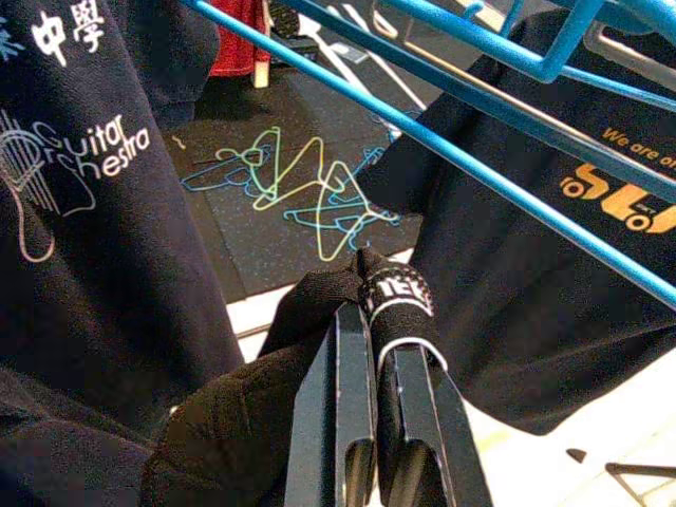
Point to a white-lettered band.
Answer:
(396, 297)

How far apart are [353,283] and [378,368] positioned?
36 millimetres

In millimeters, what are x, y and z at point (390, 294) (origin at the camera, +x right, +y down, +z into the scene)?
(11, 9, 98)

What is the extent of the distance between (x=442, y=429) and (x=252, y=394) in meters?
0.055

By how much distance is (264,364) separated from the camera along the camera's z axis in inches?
4.35

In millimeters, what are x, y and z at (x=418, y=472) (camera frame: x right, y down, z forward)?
(12, 34, 66)

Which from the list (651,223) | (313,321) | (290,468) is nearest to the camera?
(290,468)

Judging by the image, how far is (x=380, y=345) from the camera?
84mm

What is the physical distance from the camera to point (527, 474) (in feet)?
2.938

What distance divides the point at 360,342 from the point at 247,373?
1.64 inches

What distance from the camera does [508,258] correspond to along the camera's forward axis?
0.512 metres

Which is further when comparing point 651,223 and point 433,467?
point 651,223

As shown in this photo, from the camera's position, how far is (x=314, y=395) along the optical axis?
7.2 centimetres

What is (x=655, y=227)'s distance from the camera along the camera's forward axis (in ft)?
1.420

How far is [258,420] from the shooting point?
110 millimetres

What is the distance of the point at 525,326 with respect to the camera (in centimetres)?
54.9

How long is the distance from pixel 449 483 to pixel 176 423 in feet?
0.252

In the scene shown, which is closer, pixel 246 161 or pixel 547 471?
pixel 547 471
